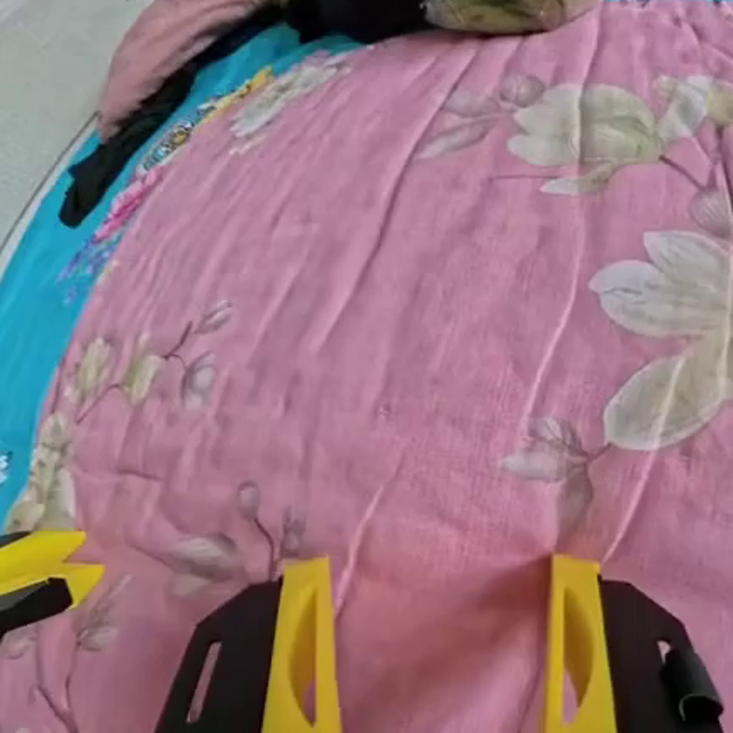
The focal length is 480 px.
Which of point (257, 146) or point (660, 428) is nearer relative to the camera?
point (660, 428)

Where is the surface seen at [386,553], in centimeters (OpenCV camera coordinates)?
(0.7, 7.4, 18.0)

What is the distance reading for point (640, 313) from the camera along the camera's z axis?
0.599ft

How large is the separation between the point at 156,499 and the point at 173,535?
3.5cm

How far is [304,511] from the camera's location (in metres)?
0.211

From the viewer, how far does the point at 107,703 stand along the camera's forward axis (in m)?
0.212

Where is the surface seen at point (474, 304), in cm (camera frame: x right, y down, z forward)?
(4.8, -3.0, 22.1)

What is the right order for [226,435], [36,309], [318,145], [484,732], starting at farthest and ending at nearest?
[36,309]
[318,145]
[226,435]
[484,732]

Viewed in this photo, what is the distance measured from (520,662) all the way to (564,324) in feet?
0.447

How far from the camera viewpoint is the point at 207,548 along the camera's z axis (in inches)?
9.11

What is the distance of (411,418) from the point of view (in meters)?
0.206

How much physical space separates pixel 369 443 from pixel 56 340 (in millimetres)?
505

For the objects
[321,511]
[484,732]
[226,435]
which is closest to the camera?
[484,732]

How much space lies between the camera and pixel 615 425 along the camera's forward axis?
0.164m

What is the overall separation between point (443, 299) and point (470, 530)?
112 mm

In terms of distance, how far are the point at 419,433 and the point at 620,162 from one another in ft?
0.594

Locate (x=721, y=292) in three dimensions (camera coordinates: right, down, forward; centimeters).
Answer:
(14.4, -4.4, 17.3)

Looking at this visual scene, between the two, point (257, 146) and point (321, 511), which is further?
point (257, 146)

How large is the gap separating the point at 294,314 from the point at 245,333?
0.038m

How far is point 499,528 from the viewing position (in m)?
0.164

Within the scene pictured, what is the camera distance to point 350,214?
30.7cm

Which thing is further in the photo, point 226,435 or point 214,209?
point 214,209

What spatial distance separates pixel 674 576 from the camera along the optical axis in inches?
5.07
